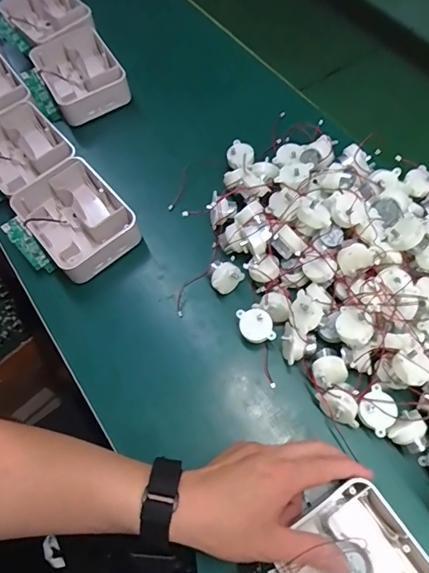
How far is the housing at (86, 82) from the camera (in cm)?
59.7
